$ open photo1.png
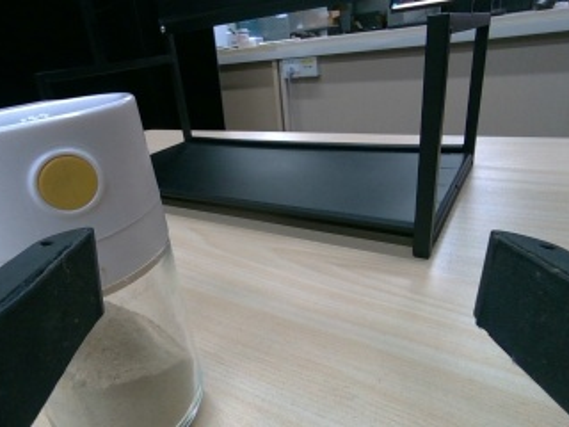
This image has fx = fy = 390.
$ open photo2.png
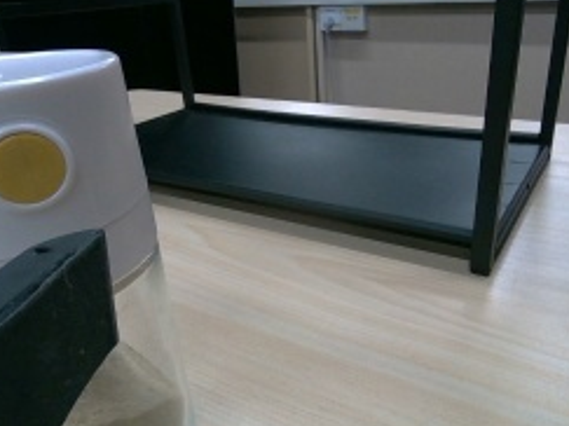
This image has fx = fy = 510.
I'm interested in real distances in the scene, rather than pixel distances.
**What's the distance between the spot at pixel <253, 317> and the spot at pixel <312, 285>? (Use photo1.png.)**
0.04 m

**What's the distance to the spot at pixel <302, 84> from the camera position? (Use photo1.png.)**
1.46 m

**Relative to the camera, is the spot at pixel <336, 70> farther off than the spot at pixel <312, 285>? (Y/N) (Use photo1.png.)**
Y

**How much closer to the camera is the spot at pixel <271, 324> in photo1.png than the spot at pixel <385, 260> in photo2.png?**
0.05 m

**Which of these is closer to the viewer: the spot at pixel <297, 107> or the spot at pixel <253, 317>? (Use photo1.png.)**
the spot at pixel <253, 317>

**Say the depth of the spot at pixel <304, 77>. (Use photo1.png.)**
1.45 m

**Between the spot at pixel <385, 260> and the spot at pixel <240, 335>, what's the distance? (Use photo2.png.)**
0.08 m

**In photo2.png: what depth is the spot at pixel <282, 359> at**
0.17 m

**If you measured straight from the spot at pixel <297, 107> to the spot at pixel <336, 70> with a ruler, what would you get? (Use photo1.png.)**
0.21 m

